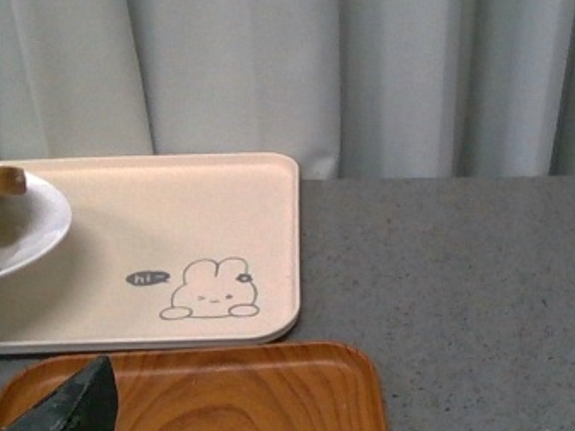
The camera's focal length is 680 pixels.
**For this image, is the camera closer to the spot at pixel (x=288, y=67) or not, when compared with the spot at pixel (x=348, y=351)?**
no

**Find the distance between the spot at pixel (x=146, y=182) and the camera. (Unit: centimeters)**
65.3

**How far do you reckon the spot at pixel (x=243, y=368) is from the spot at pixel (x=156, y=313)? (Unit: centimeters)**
8.9

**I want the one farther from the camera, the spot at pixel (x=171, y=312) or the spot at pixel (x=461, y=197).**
spot at pixel (x=461, y=197)

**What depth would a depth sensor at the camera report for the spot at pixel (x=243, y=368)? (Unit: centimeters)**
43.0

